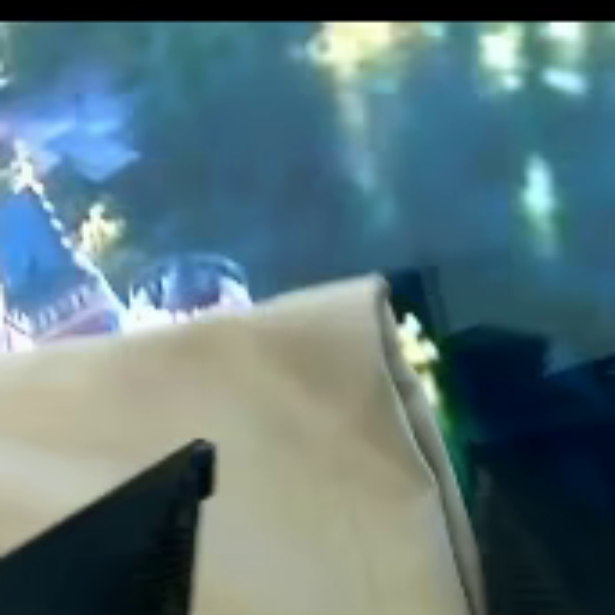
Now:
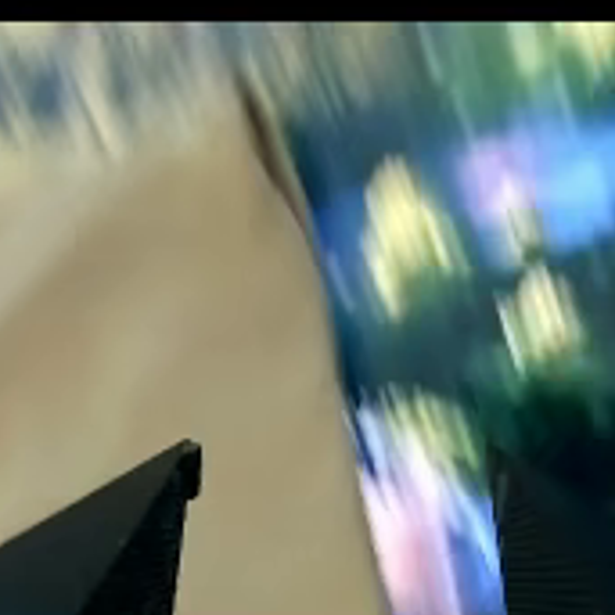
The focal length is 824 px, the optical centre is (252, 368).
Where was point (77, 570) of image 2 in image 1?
on the gripper
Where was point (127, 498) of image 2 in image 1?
on the gripper
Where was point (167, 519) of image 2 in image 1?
on the gripper
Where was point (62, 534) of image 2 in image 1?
on the gripper
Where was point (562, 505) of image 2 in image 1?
on the gripper
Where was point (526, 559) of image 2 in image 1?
on the gripper
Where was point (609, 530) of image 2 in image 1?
on the gripper
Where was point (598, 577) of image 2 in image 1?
on the gripper
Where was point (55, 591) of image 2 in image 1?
on the gripper
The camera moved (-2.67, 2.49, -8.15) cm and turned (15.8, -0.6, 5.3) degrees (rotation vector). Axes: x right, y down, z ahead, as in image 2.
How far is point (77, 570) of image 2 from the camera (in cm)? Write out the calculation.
Same point in image 1: it moves with the camera, so can't triangulate
Depth by eye ≈ 11.3 cm
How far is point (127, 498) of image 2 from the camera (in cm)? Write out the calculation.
Same point in image 1: it moves with the camera, so can't triangulate
Depth by eye ≈ 13.8 cm
